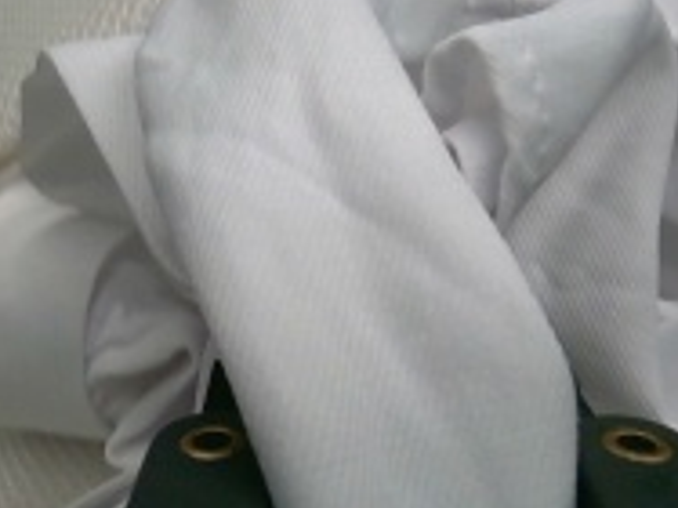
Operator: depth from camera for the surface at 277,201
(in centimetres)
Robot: Roughly 7.9 centimetres.
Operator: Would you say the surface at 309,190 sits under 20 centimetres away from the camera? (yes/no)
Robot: Yes.
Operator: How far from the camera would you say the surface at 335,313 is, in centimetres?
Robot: 7.5 centimetres.
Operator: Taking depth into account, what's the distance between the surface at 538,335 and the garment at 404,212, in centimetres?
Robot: Looks like 1.8 centimetres.
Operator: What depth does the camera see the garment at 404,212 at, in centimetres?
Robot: Approximately 7.9 centimetres.
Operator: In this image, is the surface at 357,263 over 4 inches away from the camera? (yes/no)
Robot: No.
